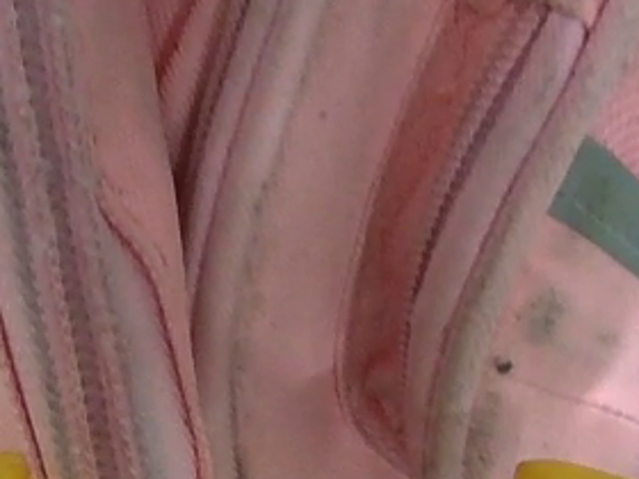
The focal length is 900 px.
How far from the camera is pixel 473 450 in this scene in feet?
0.41

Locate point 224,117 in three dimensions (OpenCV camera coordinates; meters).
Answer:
(-0.011, -0.014, 0.101)

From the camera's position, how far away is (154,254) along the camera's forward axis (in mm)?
92

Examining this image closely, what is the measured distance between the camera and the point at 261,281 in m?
0.11

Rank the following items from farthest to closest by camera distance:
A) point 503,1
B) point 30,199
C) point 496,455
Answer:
point 496,455
point 503,1
point 30,199

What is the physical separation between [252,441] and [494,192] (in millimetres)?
44

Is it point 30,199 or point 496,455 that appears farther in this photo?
point 496,455

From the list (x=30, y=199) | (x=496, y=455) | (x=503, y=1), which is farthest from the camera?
(x=496, y=455)

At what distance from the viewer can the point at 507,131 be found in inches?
4.12

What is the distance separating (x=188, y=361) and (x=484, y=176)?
41mm

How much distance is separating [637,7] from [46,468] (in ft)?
0.27

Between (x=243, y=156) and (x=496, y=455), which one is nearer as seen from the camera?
(x=243, y=156)

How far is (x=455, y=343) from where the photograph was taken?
4.50 inches

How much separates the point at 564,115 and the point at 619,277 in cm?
3.3

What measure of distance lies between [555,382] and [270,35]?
0.07m

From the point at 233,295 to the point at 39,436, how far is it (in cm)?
2.9

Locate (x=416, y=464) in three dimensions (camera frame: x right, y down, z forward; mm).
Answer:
(13, 31, 126)

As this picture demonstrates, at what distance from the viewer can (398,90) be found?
0.11 metres

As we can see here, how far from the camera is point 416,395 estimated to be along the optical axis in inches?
4.71

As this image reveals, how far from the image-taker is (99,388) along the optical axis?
0.09 metres

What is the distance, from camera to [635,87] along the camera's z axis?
11.6 cm

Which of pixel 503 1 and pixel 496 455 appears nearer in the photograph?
pixel 503 1

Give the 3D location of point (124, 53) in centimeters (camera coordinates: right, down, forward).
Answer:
(-2.1, -2.0, 9.4)
